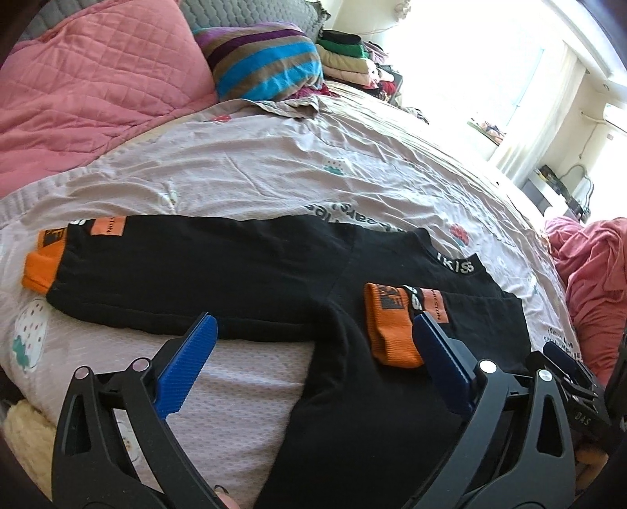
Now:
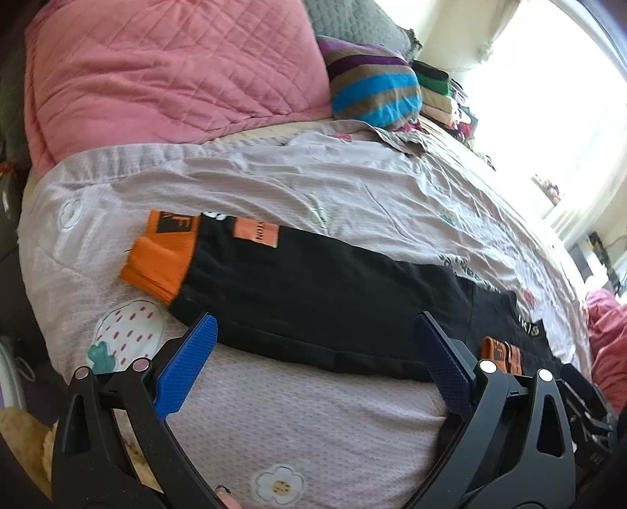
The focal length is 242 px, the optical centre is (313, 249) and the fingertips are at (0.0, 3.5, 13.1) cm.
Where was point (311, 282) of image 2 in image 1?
[143, 257]
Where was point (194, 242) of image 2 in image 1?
[63, 246]
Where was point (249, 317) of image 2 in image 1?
[92, 294]
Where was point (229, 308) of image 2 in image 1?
[81, 290]
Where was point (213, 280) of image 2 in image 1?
[72, 272]
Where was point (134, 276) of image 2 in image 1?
[28, 282]
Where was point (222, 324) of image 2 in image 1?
[75, 303]
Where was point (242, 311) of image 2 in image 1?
[88, 291]
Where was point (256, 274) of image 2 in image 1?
[102, 260]
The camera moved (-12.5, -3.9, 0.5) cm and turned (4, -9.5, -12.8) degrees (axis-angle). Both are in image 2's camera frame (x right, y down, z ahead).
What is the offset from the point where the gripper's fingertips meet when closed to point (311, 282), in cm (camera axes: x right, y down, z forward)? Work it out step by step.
Match in image 1: (143, 257)
Lens distortion: too large to triangulate
Depth by eye ≈ 20.9 cm
Right of the camera = (x - centre x) × depth / focal length = (311 - 313) × 20.9 / 242 = -0.2 cm
Down from the camera = (y - centre y) × depth / focal length = (282 - 249) × 20.9 / 242 = 2.8 cm
Offset = (right, down, depth) - fingertips = (-0.2, 2.8, 20.9) - (0.0, 3.5, 13.1) = (-0.2, -0.7, 7.8) cm
If I closed now, would that point be between the fingertips? no
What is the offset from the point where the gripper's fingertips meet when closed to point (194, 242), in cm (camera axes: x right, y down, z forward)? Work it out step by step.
Match in image 1: (63, 246)
Lens distortion: too large to triangulate
Depth by eye ≈ 18.3 cm
Right of the camera ≈ -9.9 cm
Down from the camera ≈ -0.6 cm
Offset = (right, down, depth) - fingertips = (-9.9, -0.6, 18.3) - (0.0, 3.5, 13.1) = (-9.9, -4.1, 5.2) cm
If I closed now, would that point be between the fingertips? no
